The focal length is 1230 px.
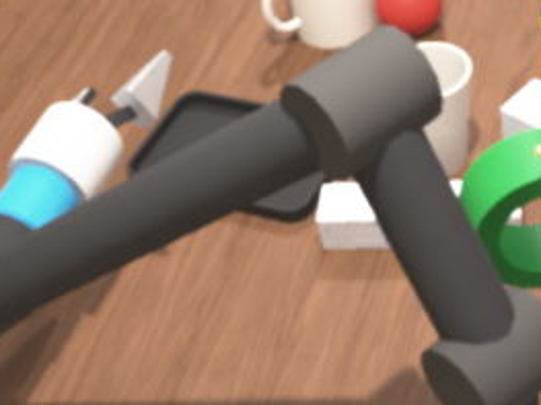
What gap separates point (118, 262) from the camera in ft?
2.73

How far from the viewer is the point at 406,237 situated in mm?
735

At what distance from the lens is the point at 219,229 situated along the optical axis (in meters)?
1.17

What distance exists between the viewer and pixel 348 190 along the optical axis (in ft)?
3.67

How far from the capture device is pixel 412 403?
0.98m

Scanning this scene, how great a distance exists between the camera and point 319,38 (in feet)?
4.36

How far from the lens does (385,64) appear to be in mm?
710

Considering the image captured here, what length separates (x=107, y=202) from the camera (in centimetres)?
81.8

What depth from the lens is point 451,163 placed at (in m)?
1.15
